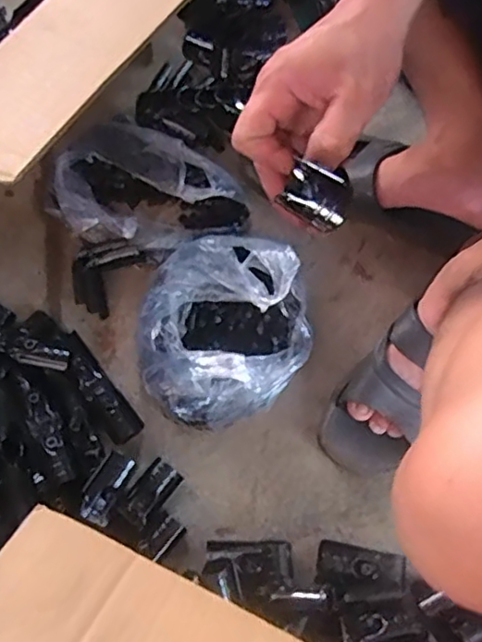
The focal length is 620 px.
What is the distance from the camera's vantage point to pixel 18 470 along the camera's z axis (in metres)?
0.593

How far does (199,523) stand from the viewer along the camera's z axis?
612 millimetres

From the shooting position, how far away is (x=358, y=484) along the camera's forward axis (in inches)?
24.84

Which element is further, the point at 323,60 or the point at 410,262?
the point at 410,262

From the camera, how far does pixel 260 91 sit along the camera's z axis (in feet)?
1.312

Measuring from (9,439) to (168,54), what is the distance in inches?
19.54

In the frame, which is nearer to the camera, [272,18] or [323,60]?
[323,60]

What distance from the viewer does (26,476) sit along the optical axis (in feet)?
1.957

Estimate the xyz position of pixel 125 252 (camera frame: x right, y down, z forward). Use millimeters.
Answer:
(-125, -73, 662)

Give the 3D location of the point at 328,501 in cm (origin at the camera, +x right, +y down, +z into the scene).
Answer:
(8.9, 18.5, 62.9)

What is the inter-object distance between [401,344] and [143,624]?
1.155 feet

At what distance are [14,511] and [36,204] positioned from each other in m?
0.335

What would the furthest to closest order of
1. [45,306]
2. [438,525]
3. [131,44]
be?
[45,306] → [131,44] → [438,525]

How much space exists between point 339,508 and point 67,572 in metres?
0.280

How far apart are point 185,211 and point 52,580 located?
41.4 centimetres

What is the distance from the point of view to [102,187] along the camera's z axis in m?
0.705

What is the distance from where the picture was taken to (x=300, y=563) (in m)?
0.610

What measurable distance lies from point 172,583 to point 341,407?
0.253m

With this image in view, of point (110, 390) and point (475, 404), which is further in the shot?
point (110, 390)

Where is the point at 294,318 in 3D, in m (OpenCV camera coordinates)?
(0.055, -0.002, 0.638)

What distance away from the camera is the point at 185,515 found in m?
0.611

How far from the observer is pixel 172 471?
0.616m

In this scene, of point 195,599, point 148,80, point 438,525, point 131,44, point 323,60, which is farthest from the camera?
point 148,80
